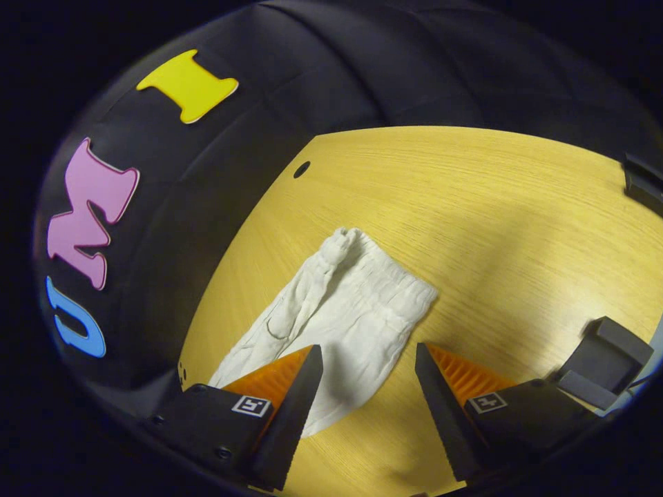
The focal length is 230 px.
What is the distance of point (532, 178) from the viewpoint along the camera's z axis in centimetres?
13.5

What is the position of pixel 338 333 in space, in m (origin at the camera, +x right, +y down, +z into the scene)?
(0.004, 0.085, 0.183)

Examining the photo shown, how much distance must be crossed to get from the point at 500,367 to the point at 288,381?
0.133 meters

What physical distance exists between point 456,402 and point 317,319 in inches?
6.30

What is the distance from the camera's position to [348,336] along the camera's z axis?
17.5 cm

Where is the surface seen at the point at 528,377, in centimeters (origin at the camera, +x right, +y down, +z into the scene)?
(12.1, 9.5, 7.4)

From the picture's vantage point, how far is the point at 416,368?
11.9cm

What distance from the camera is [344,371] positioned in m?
0.158

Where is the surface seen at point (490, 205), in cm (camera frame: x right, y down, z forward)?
(14.1, -4.6, 15.8)

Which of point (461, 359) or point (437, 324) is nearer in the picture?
point (461, 359)

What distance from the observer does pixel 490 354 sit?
0.103m

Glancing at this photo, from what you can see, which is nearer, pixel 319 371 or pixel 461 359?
pixel 461 359

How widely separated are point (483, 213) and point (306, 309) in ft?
0.651

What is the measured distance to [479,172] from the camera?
181 millimetres

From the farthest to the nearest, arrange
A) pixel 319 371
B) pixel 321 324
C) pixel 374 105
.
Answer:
pixel 374 105, pixel 321 324, pixel 319 371

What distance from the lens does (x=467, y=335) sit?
0.122m

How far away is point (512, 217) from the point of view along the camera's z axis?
0.455 feet

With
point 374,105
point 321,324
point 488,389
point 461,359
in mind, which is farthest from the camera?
point 374,105

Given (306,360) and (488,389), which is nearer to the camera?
(488,389)

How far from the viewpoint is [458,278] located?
14.9cm

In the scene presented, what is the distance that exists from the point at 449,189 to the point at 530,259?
118 millimetres

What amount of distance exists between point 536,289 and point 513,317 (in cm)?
2.9

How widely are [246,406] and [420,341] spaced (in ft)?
0.430
